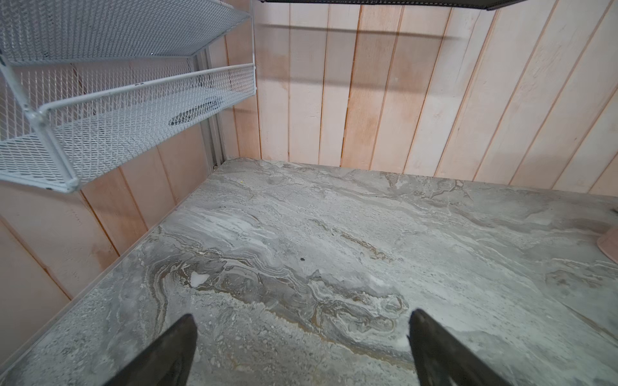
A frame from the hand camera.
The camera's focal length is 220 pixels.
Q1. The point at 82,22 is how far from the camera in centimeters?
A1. roughly 17.5 cm

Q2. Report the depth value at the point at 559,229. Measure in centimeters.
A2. roughly 32.6 cm

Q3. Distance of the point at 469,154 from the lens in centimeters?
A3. roughly 43.3 cm

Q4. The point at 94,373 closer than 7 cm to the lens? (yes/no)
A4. no

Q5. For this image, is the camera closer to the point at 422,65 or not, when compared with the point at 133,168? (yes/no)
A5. no

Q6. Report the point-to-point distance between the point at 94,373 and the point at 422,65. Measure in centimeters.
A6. roughly 54.8 cm

